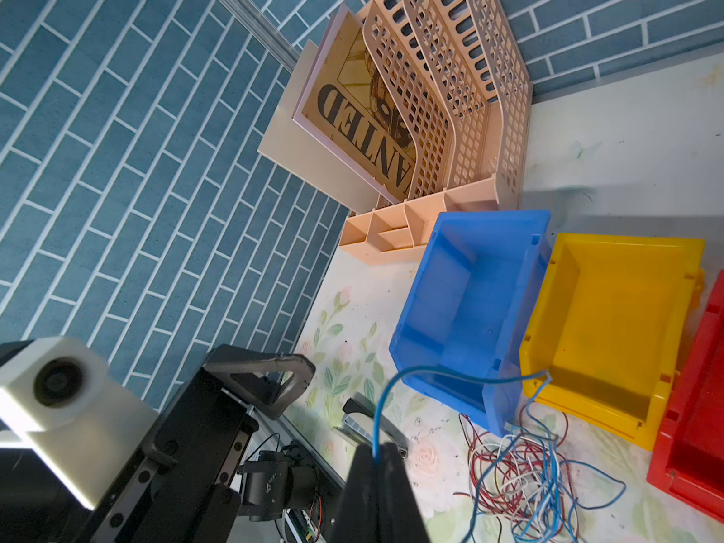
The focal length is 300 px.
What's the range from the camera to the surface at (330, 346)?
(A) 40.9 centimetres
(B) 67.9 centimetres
B
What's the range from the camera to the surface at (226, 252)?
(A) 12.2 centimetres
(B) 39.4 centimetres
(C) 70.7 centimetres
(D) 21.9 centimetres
C
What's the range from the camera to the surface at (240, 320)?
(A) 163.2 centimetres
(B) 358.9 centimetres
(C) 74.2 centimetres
C
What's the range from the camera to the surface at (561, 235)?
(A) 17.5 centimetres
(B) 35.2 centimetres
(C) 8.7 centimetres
B
